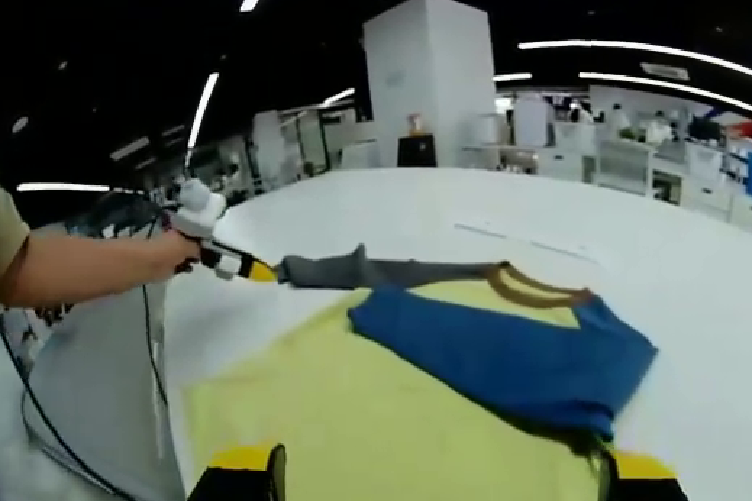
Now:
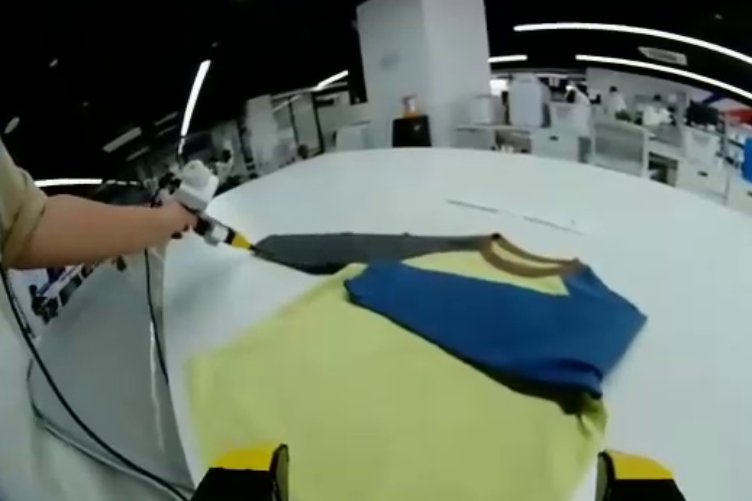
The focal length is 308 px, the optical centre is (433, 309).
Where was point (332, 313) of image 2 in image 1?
[334, 344]
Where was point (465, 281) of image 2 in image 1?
[473, 312]
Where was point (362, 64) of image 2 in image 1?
[369, 82]
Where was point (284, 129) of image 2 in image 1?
[291, 145]
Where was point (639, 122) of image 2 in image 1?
[643, 139]
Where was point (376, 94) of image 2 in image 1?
[381, 112]
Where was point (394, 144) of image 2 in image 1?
[400, 163]
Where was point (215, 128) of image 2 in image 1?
[222, 141]
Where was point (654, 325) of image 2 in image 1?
[666, 357]
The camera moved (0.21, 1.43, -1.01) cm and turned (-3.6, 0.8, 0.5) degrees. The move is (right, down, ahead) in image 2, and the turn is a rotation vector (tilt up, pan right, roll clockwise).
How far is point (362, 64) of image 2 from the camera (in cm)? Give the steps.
Match in image 1: (369, 82)
Lens distortion: too large to triangulate
Depth by eye ≈ 259.3 cm
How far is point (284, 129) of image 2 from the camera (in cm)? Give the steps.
Match in image 1: (291, 145)
Lens distortion: too large to triangulate
Depth by eye ≈ 455.5 cm
